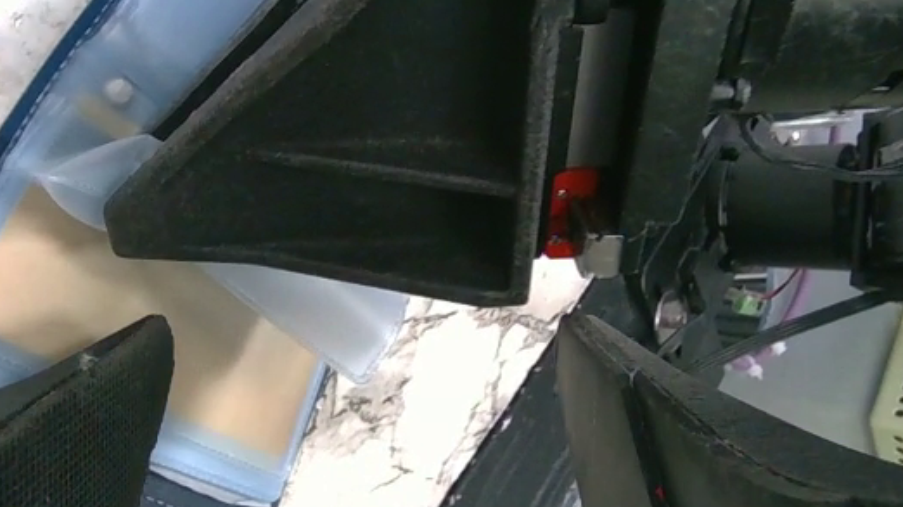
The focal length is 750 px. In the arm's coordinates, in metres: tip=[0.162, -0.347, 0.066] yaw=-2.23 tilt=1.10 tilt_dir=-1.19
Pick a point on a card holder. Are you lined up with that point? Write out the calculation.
Card holder: at (206, 497)
Spot straight below the gripper: (226, 312)
Error right in the picture ≈ -0.006 m
Error up in the picture ≈ -0.043 m
Picture right, in the arm's axes = (cos(yaw), sin(yaw)) = (cos(-2.23), sin(-2.23)) = (-0.612, -0.790)
Picture up, in the arm's axes = (-sin(yaw), cos(yaw)) = (0.790, -0.612)
Move = error right * picture right + error up * picture up = -0.006 * (-0.612, -0.790) + (-0.043) * (0.790, -0.612) = (-0.030, 0.031) m
Target = tip + move = (0.162, -0.347) + (-0.030, 0.031) = (0.132, -0.316) m
Distance to move = sqrt((-0.030)^2 + 0.031^2) = 0.043 m
Lined up (within 0.02 m)? 0.043 >= 0.02, so no
